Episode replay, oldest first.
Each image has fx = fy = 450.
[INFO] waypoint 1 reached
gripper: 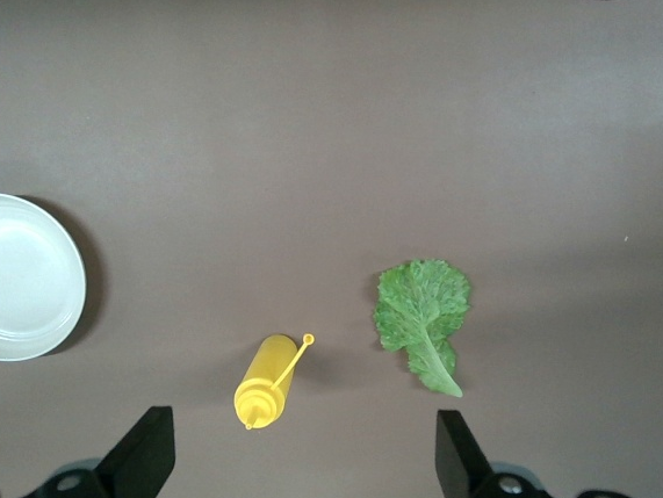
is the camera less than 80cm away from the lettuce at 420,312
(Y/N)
Y

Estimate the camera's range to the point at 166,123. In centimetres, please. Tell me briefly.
The point at 166,123 lies at roughly 52.2cm from the camera.

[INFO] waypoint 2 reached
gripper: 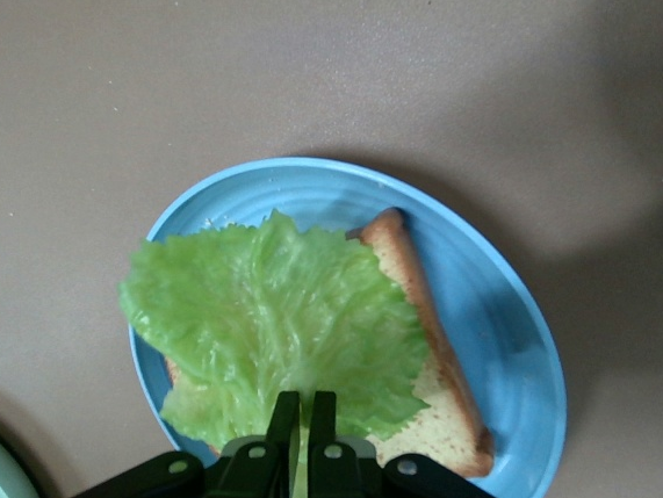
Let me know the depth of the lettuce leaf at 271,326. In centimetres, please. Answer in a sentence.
The camera sees the lettuce leaf at 271,326 at a depth of 16.4cm.

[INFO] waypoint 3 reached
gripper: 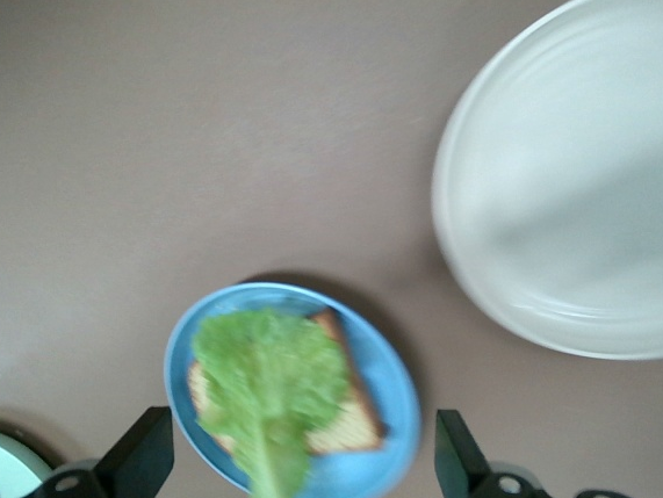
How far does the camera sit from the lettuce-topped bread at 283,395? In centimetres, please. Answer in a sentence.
The lettuce-topped bread at 283,395 appears at a camera distance of 30.7cm.

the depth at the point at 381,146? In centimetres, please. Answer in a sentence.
The range from the camera to the point at 381,146 is 28.3cm.

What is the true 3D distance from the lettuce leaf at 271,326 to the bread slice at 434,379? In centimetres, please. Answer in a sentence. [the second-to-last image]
Going straight from the lettuce leaf at 271,326 to the bread slice at 434,379 covers 6.7cm.

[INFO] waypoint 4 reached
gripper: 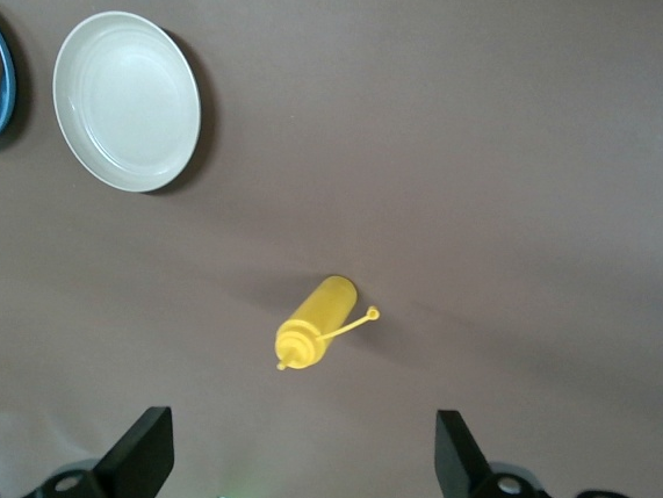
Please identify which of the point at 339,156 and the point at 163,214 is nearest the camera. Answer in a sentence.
Comparing the point at 339,156 with the point at 163,214, the nearer to the camera is the point at 339,156.

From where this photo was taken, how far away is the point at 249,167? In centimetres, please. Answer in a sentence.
In this image, the depth of the point at 249,167 is roughly 53.2cm.

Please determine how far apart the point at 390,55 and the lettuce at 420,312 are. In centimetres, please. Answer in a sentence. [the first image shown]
The straight-line distance between the point at 390,55 and the lettuce at 420,312 is 29.7cm.

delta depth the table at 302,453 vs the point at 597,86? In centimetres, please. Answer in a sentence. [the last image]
Relative to the point at 597,86, the table at 302,453 is further back by 21.2cm.

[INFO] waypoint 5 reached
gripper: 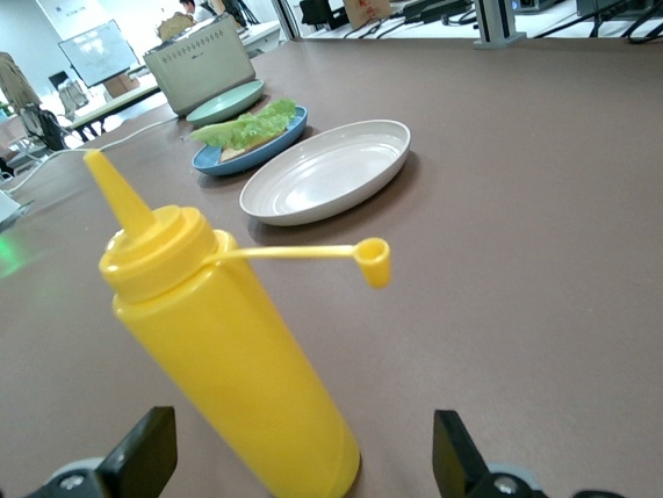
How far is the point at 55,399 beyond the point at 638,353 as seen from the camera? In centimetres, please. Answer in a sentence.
The distance from the camera to the point at 55,399 exceeds that to the point at 638,353 by 15.7cm.

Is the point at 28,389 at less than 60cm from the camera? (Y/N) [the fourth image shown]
N

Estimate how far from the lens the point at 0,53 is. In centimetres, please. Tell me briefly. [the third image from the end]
From the lens, the point at 0,53 is about 34.2cm away.

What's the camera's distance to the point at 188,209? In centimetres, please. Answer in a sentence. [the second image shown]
The point at 188,209 has a depth from the camera of 19.7cm.

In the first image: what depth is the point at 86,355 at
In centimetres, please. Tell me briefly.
From the lens, the point at 86,355 is about 55.8cm away.

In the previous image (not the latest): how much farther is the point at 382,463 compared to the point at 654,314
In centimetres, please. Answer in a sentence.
Measured from the camera, the point at 382,463 sits behind the point at 654,314 by 14.1cm.

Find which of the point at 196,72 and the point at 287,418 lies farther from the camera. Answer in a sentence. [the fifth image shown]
Between the point at 196,72 and the point at 287,418, the more distant from the lens is the point at 196,72.

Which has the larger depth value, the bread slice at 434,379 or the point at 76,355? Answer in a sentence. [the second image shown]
Between the bread slice at 434,379 and the point at 76,355, the greater distance from the camera belongs to the point at 76,355.

